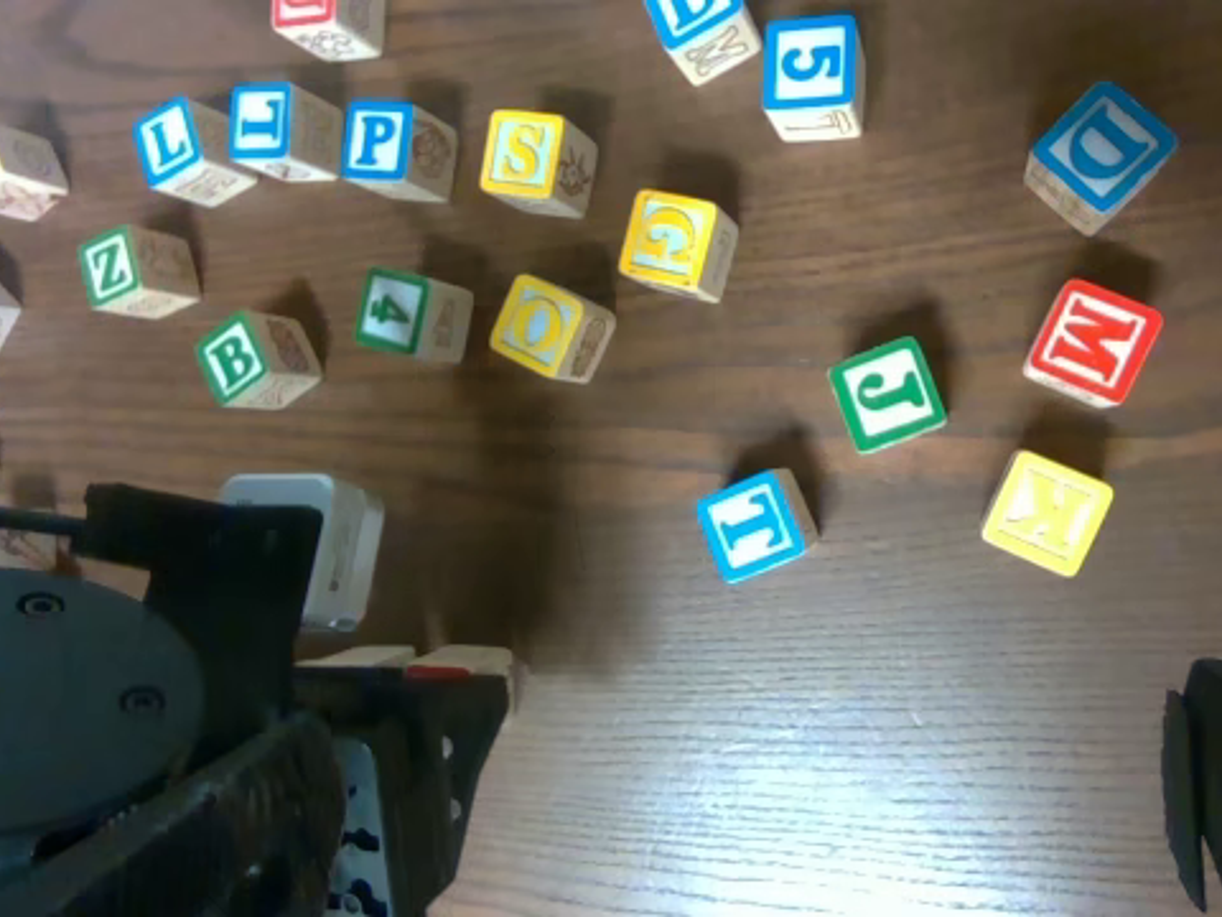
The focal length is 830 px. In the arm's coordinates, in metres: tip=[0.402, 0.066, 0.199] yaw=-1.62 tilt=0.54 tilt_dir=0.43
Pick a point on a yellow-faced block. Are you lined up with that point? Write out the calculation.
Yellow-faced block: pixel (1052, 500)
Spot straight below the gripper: (886, 578)
Offset right in the image ≈ 0.053 m
Offset up in the image ≈ 0.029 m
Image right, in the arm's axes = (cos(yaw), sin(yaw)) = (cos(-1.62), sin(-1.62)) = (-0.049, -0.999)
Image up, in the arm's axes = (-sin(yaw), cos(yaw)) = (0.999, -0.049)
Move = offset right × image right + offset up × image up = 0.053 × (-0.049, -0.999) + 0.029 × (0.999, -0.049) = (0.026, -0.054) m
Goal = tip + move = (0.402, 0.066) + (0.026, -0.054) = (0.428, 0.012) m
Length of the move = √(0.026² + (-0.054)²) = 0.060 m
Lined up (within 0.02 m)? 0.060 ≥ 0.02, so no
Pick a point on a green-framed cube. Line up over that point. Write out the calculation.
Green-framed cube: pixel (887, 396)
Spot straight below the gripper: (886, 578)
Offset right in the image ≈ 0.003 m
Offset up in the image ≈ 0.061 m
Image right, in the arm's axes = (cos(yaw), sin(yaw)) = (cos(-1.62), sin(-1.62)) = (-0.049, -0.999)
Image up, in the arm's axes = (-sin(yaw), cos(yaw)) = (0.999, -0.049)
Move = offset right × image right + offset up × image up = 0.003 × (-0.049, -0.999) + 0.061 × (0.999, -0.049) = (0.061, -0.006) m
Goal = tip + move = (0.402, 0.066) + (0.061, -0.006) = (0.463, 0.060) m
Length of the move = √(0.061² + (-0.006)²) = 0.061 m
Lined up to begin with (within 0.02 m)? 0.061 ≥ 0.02, so no
